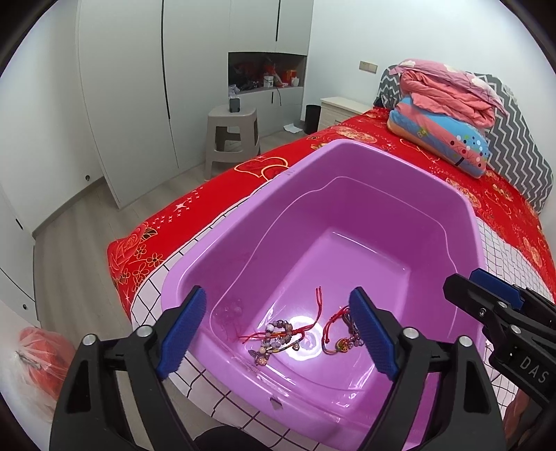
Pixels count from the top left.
Is pixel x=140, y=255 further away from the camera than pixel x=301, y=183? Yes or no?
Answer: yes
what's the real distance pixel x=433, y=289 to pixel x=325, y=100
In cm, please.
Answer: 176.9 cm
Looking at this photo, what's the depth of pixel x=185, y=159 (cm)?
Answer: 139.2 cm
How far would I have to move to get from pixel x=119, y=294 to pixel x=140, y=255 in a straight line (cm)?
Answer: 11.4 cm
Answer this for the image: pixel x=325, y=100 closer to the camera than pixel x=252, y=320? Yes or no?
Answer: no
